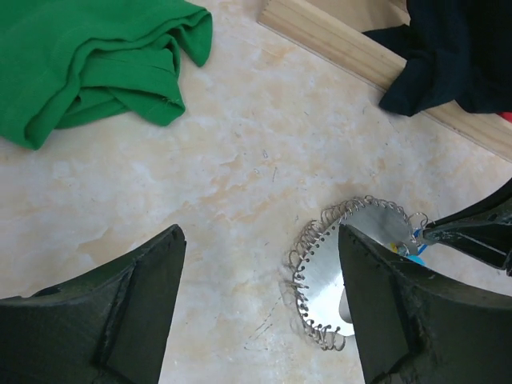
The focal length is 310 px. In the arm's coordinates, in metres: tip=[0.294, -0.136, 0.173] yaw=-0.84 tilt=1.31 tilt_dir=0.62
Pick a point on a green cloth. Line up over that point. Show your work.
Green cloth: pixel (82, 62)
Spot straight below the gripper: (199, 278)
Error right in the picture ~ -0.119 m
Error up in the picture ~ 0.148 m
Picture right, in the arm's axes = (cos(yaw), sin(yaw)) = (cos(-0.84), sin(-0.84)) = (0.667, -0.745)
Picture up, in the arm's axes = (-sin(yaw), cos(yaw)) = (0.745, 0.667)
Move = error right * picture right + error up * picture up = -0.119 * (0.667, -0.745) + 0.148 * (0.745, 0.667) = (0.031, 0.187) m
Target = tip + move = (0.294, -0.136) + (0.031, 0.187) = (0.325, 0.051) m
Length of the move = sqrt(0.031**2 + 0.187**2) = 0.190 m
Lined up to begin with (within 0.02 m)? 0.190 >= 0.02, so no
